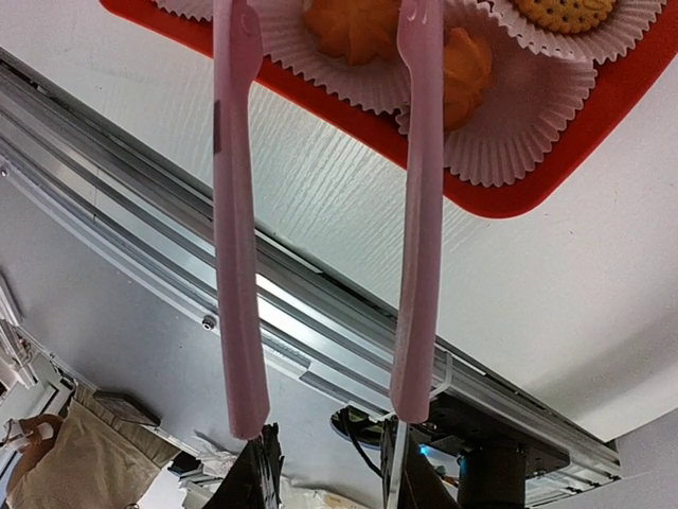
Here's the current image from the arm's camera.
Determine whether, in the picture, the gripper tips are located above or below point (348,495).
Above
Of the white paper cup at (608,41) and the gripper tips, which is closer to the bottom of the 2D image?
The gripper tips
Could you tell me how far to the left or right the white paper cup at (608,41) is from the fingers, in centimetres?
10.2 cm to the right
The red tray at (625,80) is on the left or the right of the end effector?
Right
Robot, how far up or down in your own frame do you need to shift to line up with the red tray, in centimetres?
10.3 cm up
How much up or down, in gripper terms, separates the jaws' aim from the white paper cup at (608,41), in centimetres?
11.8 cm up
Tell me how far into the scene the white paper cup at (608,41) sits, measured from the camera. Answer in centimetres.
About 9.0 cm
